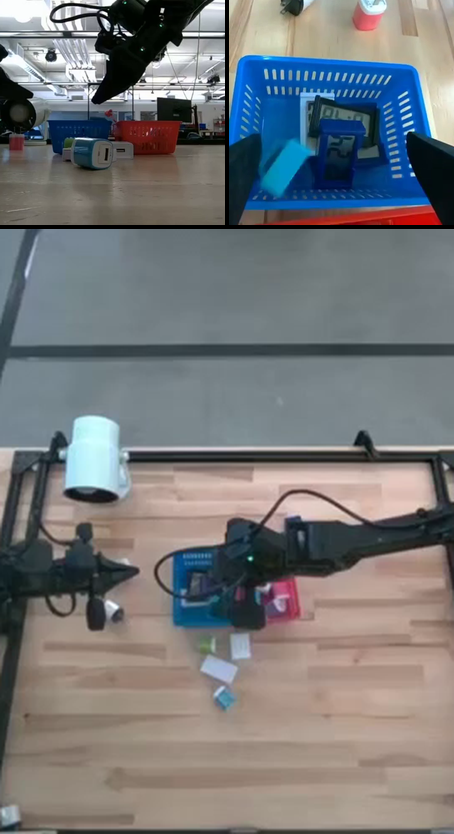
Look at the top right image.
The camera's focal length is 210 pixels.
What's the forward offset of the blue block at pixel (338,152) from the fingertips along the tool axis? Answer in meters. About 0.049 meters
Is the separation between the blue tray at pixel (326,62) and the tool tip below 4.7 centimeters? No
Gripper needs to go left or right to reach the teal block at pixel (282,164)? Left
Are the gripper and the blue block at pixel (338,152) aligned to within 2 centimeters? No
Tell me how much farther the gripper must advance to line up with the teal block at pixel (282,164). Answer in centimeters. About 2.9 centimeters
